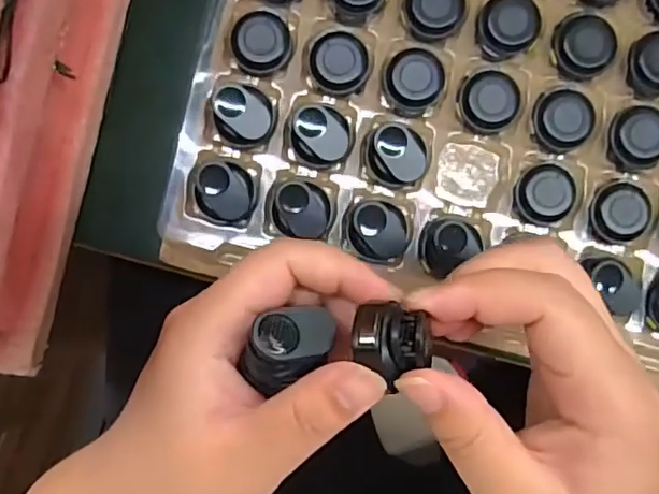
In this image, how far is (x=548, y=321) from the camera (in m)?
0.176

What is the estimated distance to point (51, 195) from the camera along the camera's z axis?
0.902 feet

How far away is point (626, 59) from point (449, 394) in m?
0.202

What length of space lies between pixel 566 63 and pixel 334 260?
0.168m

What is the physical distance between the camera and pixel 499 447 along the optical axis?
18.3 cm

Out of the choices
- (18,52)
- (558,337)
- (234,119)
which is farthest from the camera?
(234,119)

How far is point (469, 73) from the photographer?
288 mm

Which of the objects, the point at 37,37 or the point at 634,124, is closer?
the point at 37,37

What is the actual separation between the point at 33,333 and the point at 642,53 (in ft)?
1.041

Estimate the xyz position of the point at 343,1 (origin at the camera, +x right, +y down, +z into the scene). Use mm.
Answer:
(7, -116, 287)

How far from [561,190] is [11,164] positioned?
0.767ft

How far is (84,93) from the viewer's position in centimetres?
27.5

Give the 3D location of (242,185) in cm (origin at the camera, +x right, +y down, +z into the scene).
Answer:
(-4.1, -2.9, 28.3)

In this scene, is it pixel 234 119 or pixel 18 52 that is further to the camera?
pixel 234 119

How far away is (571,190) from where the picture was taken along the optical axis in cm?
29.0

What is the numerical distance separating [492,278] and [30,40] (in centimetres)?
17.0

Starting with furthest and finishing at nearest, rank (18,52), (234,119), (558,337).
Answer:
(234,119), (18,52), (558,337)

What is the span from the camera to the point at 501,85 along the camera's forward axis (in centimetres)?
28.6

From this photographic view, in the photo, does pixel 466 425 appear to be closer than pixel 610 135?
Yes

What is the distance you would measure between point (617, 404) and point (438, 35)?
0.624 feet

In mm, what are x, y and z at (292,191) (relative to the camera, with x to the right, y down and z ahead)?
(-17, -26, 280)

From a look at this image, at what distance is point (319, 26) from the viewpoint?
0.287m

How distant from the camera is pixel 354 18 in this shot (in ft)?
0.957
